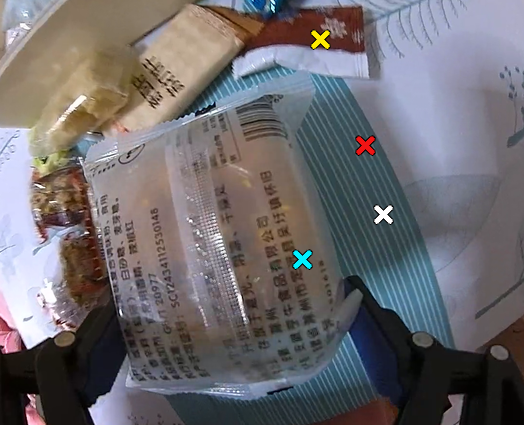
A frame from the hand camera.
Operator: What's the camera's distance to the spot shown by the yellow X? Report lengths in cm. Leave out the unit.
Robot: 15.0
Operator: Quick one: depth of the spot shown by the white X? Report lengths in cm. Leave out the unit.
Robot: 16.8
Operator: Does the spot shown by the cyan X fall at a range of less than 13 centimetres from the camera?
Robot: Yes
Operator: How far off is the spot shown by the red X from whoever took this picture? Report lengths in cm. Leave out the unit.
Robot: 16.6
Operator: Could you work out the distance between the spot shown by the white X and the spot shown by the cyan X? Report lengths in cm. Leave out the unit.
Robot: 10.1
